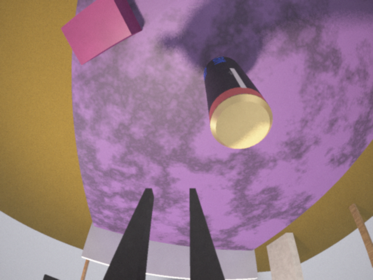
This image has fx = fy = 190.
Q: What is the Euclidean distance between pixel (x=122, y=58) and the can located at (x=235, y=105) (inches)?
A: about 7 in
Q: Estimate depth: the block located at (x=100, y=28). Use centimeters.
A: about 17 cm
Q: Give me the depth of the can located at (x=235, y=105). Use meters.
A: about 0.13 m
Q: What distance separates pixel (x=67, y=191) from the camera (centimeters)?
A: about 181 cm
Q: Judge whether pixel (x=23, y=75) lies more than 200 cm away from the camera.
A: nope
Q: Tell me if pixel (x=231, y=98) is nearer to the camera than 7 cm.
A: nope
